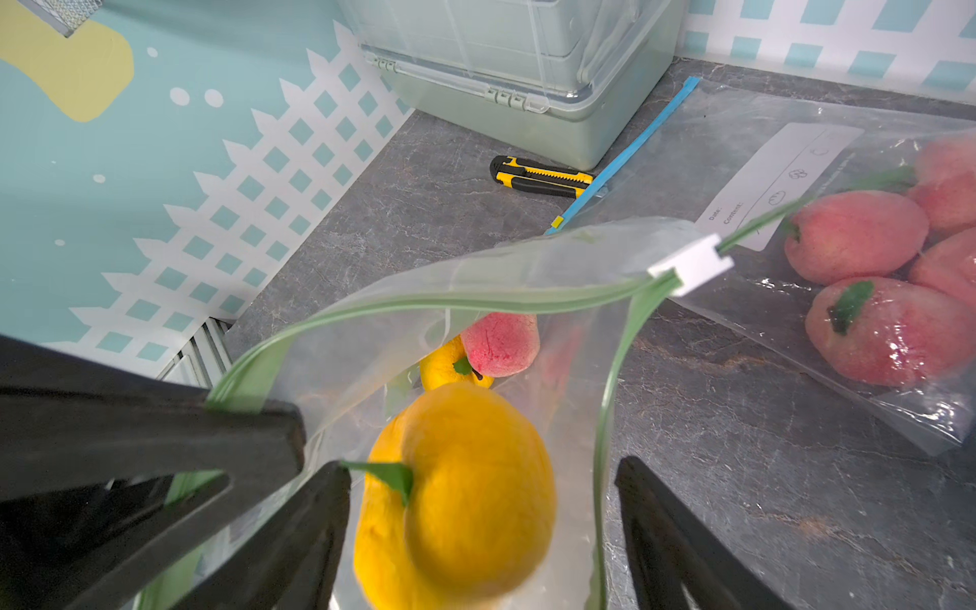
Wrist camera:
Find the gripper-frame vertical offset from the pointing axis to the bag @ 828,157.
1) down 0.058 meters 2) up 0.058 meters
2) up 0.058 meters
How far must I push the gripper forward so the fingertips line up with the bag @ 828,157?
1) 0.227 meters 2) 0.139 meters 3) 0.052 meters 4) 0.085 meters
1) 0.227 meters
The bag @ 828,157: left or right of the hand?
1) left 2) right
2) right
